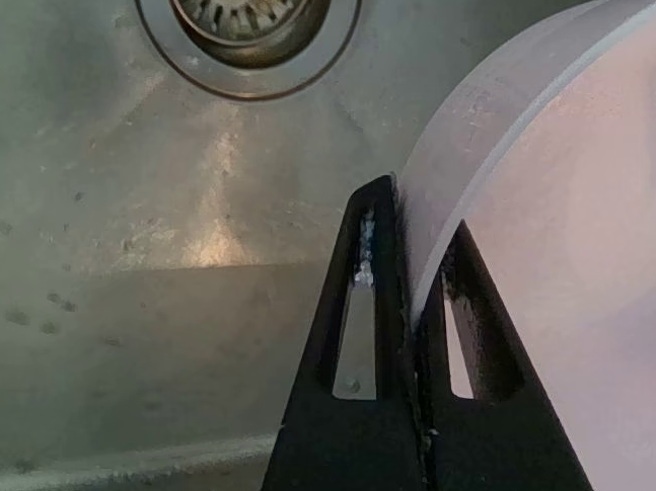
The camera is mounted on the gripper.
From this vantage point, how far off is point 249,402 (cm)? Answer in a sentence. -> Point 249,402 has a depth from the camera of 38.3 cm.
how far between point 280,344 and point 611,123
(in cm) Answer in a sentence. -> The direct distance between point 280,344 and point 611,123 works out to 25.9 cm.
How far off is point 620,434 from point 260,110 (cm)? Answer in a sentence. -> The straight-line distance between point 260,110 and point 620,434 is 24.5 cm.
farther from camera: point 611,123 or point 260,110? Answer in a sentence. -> Ranking point 611,123 and point 260,110 by depth, the farther comes out as point 260,110.
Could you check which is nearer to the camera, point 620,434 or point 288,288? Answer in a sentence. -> Between point 288,288 and point 620,434, the nearer to the camera turns out to be point 620,434.
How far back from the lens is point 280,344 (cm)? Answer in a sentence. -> Point 280,344 is at a depth of 38.5 cm.
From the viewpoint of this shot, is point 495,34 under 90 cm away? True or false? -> true
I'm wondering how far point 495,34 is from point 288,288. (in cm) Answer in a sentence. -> The estimated distance from point 495,34 to point 288,288 is 19.7 cm.
